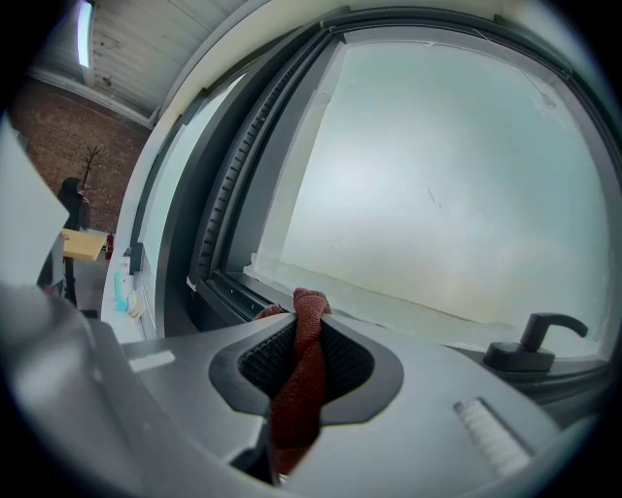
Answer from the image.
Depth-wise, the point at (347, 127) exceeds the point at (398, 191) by 4.2 cm.
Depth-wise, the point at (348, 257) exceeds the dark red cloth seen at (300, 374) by 9.3 cm.
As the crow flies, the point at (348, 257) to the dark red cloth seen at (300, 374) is 12.7 cm.
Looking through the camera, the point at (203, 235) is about 16.2 cm away.
